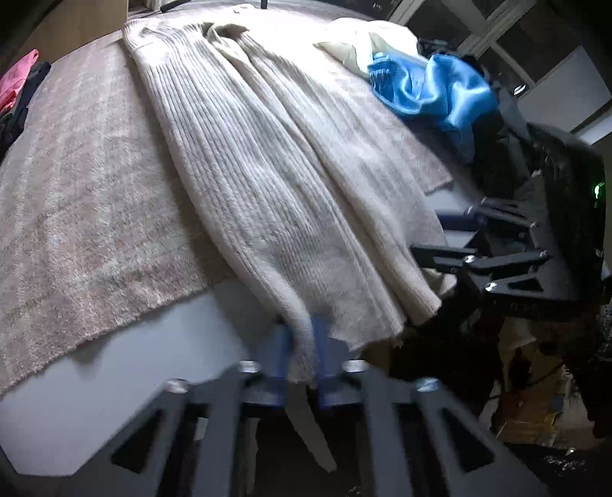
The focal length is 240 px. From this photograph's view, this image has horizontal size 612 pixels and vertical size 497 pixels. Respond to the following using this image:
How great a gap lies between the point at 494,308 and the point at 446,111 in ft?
0.818

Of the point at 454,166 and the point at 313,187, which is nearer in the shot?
the point at 313,187

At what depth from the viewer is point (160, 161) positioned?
0.427 ft

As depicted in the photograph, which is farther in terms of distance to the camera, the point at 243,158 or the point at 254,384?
the point at 243,158

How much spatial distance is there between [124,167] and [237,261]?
11.6 cm

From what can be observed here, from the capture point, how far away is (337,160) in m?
0.144

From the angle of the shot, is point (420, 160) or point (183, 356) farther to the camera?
point (420, 160)

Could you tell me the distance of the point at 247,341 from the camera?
119 millimetres

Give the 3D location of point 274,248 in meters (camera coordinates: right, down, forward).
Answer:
(-0.014, -0.005, 0.115)

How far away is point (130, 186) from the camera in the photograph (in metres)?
0.119

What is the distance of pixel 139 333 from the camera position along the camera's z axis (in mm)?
101

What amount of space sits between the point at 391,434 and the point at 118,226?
0.542 ft

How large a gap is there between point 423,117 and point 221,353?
13.74 inches

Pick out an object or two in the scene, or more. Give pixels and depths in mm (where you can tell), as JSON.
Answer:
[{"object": "bright blue garment", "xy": [432, 92], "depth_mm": 209}, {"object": "pale grey sheet", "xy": [184, 344], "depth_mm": 108}, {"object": "white garment", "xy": [367, 42]}, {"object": "pinkish-beige checked blanket", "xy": [77, 199]}]

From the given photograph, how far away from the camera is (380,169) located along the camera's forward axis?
0.168 metres

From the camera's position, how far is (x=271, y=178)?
0.124 metres

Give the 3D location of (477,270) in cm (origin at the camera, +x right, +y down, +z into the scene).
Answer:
(12.1, 0.8, 13.0)

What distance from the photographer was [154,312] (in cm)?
10.7
